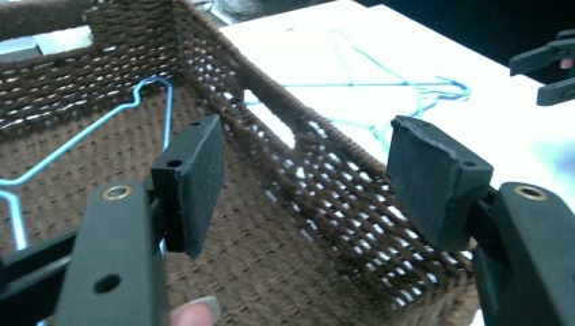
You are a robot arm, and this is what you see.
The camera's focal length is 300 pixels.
Please tell me the depth of the basket wall seen at (338, 184) as seen from the camera. No need to be exact.
Answer:
9 inches
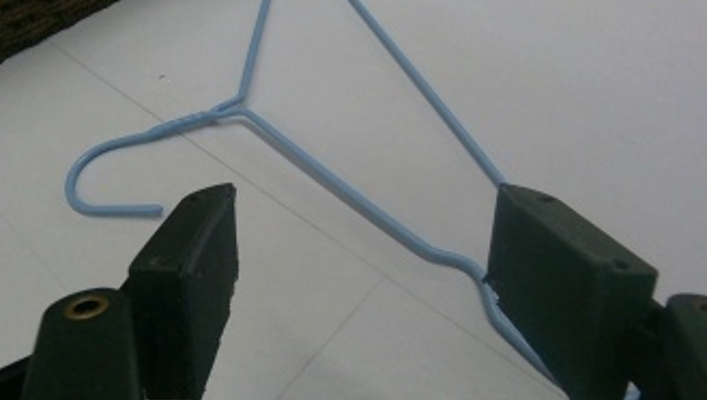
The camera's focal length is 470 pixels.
Please tell me the depth of point (130, 259) as seen from the camera. No need to be exact.
Answer:
8 inches
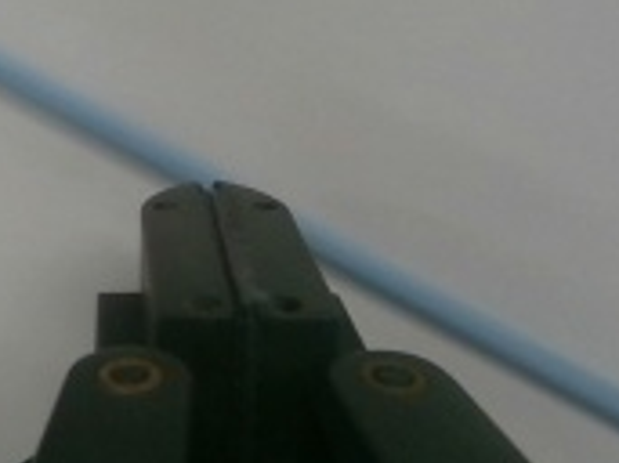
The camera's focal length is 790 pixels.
Please tell me the depth of point (219, 139) as seen from the camera. No need to be exact.
Answer:
5 inches
